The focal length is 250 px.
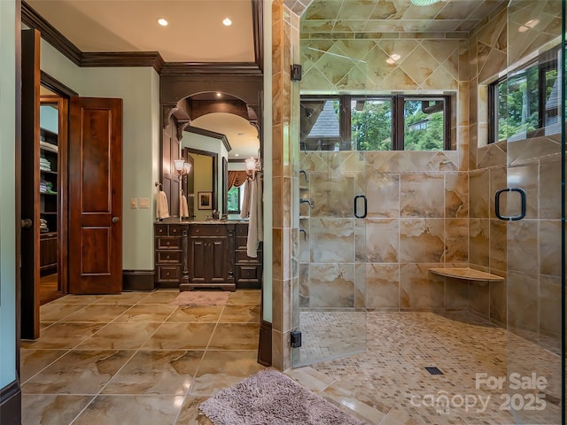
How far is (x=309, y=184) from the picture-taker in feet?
7.55

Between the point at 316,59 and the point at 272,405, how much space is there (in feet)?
8.72

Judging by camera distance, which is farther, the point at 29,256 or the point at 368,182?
the point at 368,182

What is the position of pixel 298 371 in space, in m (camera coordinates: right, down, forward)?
(0.09, 0.97, 1.54)

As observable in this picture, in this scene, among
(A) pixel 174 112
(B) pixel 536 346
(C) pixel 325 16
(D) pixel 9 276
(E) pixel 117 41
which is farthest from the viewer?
(A) pixel 174 112

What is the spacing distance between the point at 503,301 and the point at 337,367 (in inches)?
66.2

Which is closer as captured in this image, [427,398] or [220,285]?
[427,398]

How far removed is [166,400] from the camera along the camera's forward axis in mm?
1319

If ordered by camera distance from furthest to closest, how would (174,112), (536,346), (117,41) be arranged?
(174,112), (117,41), (536,346)

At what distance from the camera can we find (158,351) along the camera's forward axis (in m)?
1.79

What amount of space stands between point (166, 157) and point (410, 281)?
3432 millimetres

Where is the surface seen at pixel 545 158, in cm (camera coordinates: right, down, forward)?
(156, -32, 151)

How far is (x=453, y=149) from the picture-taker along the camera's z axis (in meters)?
2.64

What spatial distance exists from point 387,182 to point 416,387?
181 centimetres

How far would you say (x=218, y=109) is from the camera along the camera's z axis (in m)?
3.98

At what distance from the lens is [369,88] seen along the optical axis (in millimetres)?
2633

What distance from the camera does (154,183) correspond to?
3.28 meters

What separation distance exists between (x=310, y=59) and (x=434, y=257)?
2.28 metres

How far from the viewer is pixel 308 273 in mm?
2369

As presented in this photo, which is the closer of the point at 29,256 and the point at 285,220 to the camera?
the point at 285,220

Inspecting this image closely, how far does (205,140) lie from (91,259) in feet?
8.54

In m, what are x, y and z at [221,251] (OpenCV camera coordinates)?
(-0.80, 0.51, 3.24)

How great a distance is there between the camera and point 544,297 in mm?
1467
